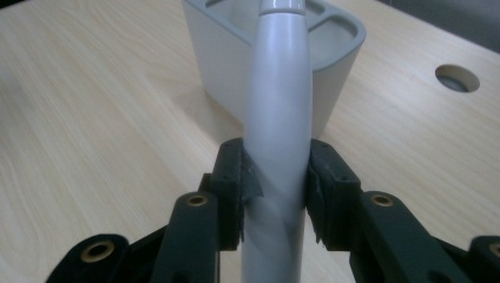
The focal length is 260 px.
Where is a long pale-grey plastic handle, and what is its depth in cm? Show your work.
Position in the image: (277, 118)
Opposite edges: (243, 139), (309, 143)
Span in pixels = √((309 - 243)² + (143 - 139)²) = 66 px
True span ≈ 2.3 cm
Distance = focal length × true span / span in pixels = 260 × 2.3 / 66 = 9.1 cm
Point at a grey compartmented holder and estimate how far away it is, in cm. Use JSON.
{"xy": [329, 40], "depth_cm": 20.2}
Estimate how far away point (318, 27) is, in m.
0.187
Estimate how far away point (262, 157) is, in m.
0.089
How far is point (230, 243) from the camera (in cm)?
7.4
